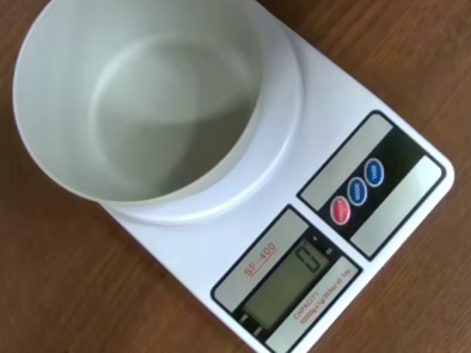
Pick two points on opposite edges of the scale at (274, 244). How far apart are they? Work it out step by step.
True size ≈ 15.2 cm
Opposite edges: (180, 282), (354, 80)
Size in pixels = sqrt((354 - 180)^2 + (282 - 80)^2) = 267 px
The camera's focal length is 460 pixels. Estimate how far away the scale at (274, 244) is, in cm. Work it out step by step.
Depth = focal length * true size / size in pixels = 460 * 15.2 / 267 = 26.2 cm
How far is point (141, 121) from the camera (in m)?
0.251
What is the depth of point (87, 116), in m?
0.249
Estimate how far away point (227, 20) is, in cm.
22.7
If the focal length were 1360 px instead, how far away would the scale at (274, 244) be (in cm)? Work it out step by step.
Depth = focal length * true size / size in pixels = 1360 * 15.2 / 267 = 77.4 cm
